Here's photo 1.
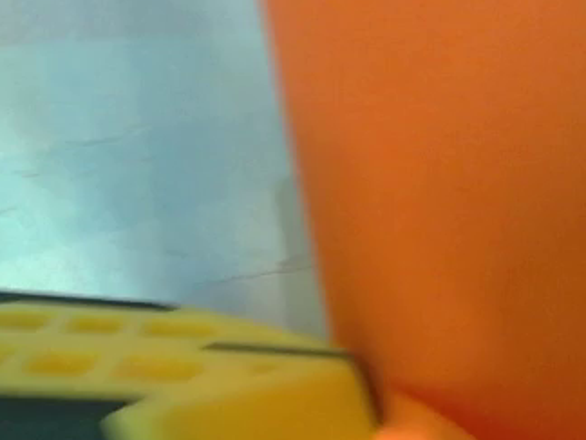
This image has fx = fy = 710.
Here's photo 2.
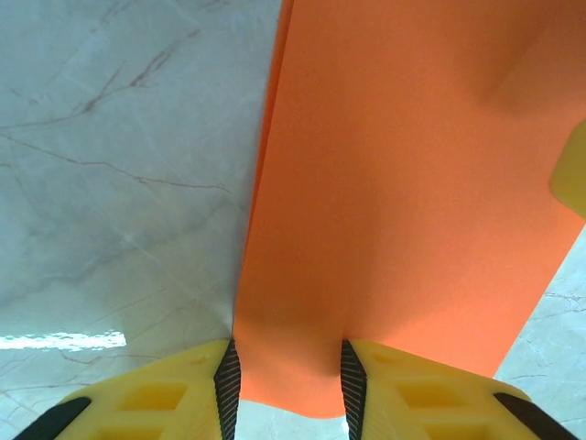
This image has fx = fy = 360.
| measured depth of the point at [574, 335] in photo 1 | 7.5 centimetres. |
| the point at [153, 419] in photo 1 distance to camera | 7.8 centimetres. |
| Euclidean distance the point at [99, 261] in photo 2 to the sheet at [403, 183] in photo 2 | 6.5 centimetres. |
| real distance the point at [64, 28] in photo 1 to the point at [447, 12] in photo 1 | 10.8 centimetres. |
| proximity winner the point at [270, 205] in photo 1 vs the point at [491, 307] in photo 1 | The point at [491, 307] in photo 1. |
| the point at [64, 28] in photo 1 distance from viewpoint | 16.4 centimetres. |
